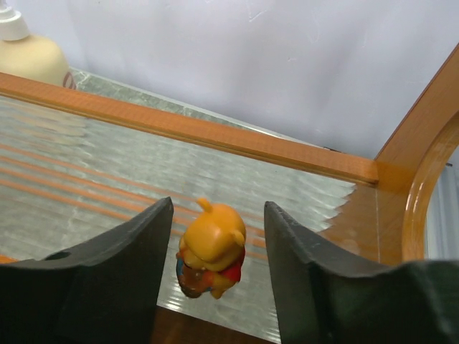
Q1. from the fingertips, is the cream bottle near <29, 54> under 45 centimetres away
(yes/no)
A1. yes

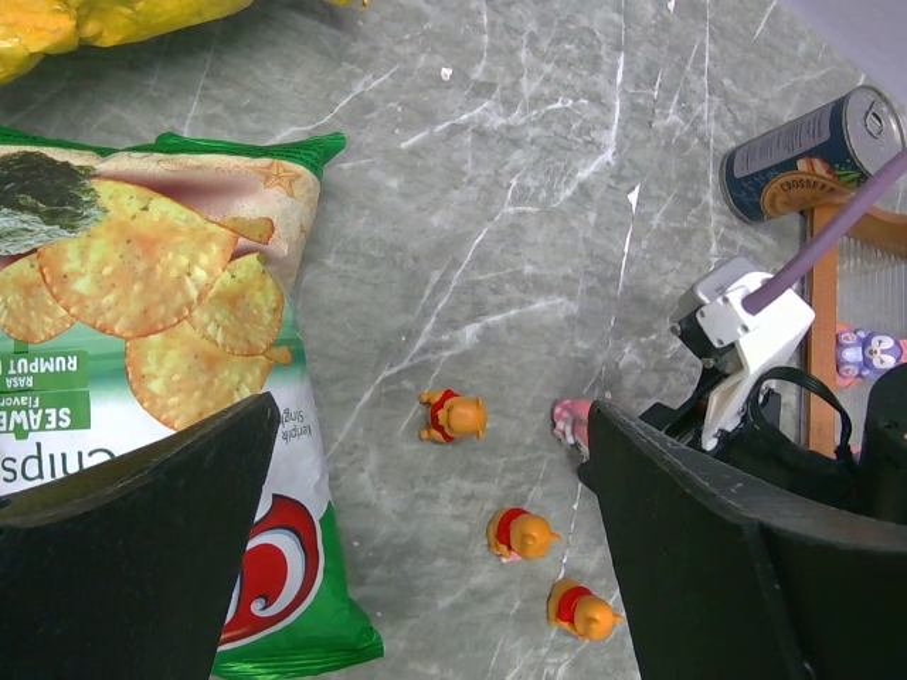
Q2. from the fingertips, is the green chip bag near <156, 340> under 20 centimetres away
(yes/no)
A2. yes

